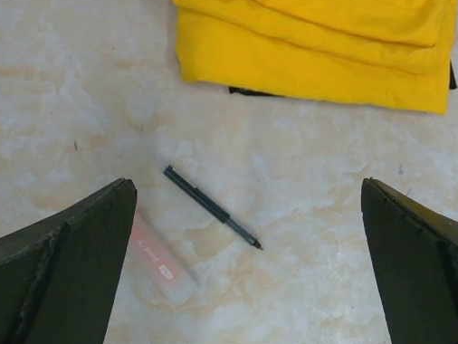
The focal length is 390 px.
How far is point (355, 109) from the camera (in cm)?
37.1
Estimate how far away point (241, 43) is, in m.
0.327
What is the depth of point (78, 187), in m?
0.317
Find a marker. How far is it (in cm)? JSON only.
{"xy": [210, 205], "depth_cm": 32.4}
